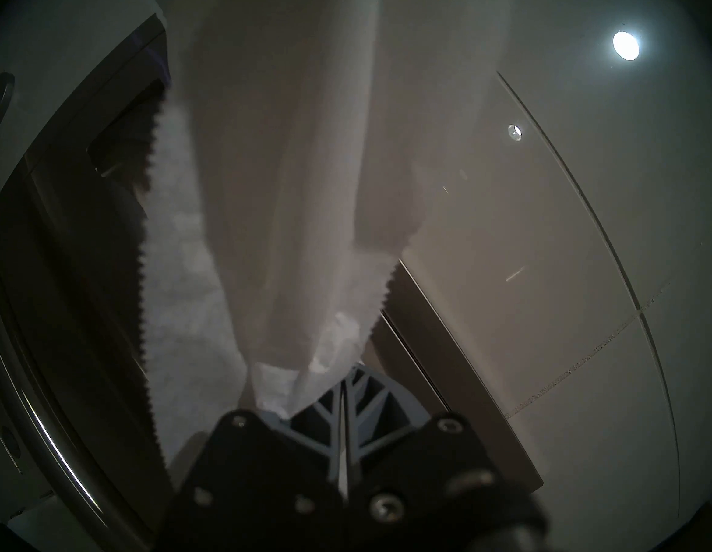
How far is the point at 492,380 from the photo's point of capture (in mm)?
180

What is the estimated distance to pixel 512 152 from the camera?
175mm

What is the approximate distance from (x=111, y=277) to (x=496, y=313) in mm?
256

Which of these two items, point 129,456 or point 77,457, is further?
point 129,456

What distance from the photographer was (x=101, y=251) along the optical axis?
181mm

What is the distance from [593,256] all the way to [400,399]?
17.3 centimetres

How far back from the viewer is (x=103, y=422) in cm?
18.2

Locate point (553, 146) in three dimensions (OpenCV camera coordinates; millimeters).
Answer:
(125, -82, 173)

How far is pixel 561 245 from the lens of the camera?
0.577ft

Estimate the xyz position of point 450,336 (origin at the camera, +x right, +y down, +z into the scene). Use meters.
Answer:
(0.056, 0.036, 0.173)

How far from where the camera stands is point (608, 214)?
0.569 feet

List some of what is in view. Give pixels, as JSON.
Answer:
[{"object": "sheet", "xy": [280, 192]}]

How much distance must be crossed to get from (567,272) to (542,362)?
0.194 ft

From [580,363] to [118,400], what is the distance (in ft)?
1.07

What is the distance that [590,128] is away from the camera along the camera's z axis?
172 millimetres

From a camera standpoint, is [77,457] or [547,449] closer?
[77,457]

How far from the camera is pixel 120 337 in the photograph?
0.606ft
